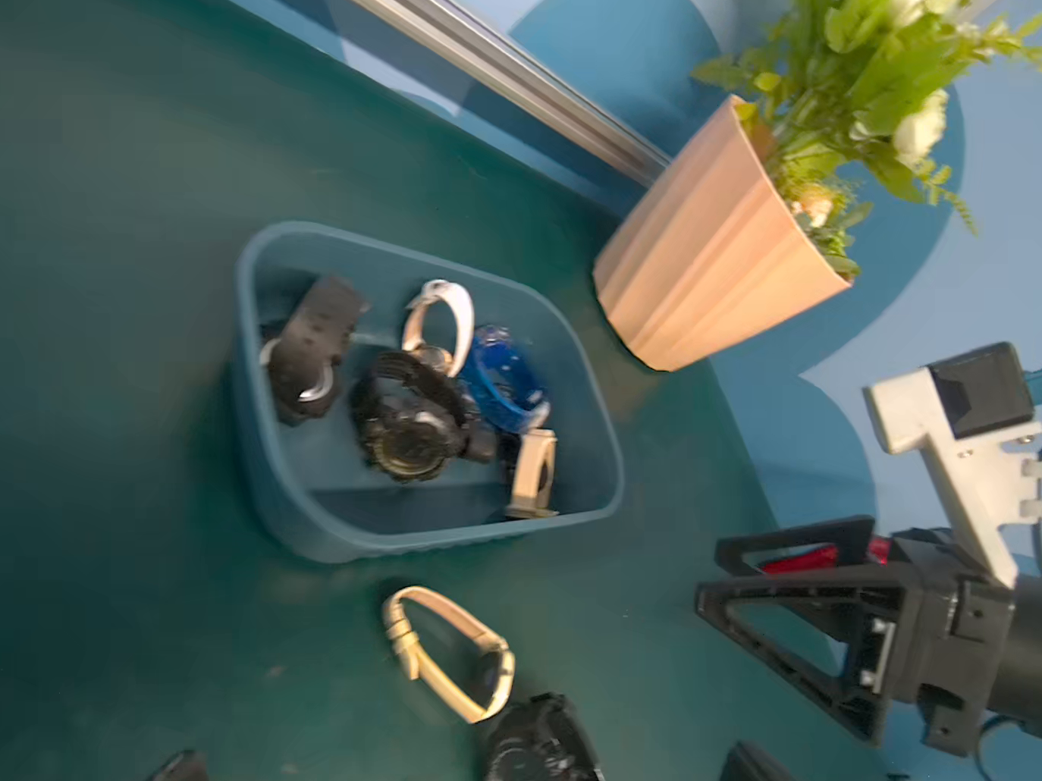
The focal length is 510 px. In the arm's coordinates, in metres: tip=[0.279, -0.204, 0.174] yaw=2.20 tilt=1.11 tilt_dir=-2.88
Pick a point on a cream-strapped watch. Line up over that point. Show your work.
Cream-strapped watch: at (411, 653)
Where the gripper would land: (233, 751)
Error right in the image ≈ 0.074 m
Error up in the image ≈ 0.041 m
Image right, in the arm's axes = (cos(yaw), sin(yaw)) = (cos(2.20), sin(2.20)) = (-0.589, 0.808)
Image up, in the arm's axes = (-sin(yaw), cos(yaw)) = (-0.808, -0.589)
Move = error right × image right + error up × image up = 0.074 × (-0.589, 0.808) + 0.041 × (-0.808, -0.589) = (-0.077, 0.036) m
New position = tip + move = (0.279, -0.204) + (-0.077, 0.036) = (0.202, -0.168) m
Distance to move = √((-0.077)² + 0.036²) = 0.085 m
Lined up before the move (within 0.02 m)? 0.085 ≥ 0.02, so no
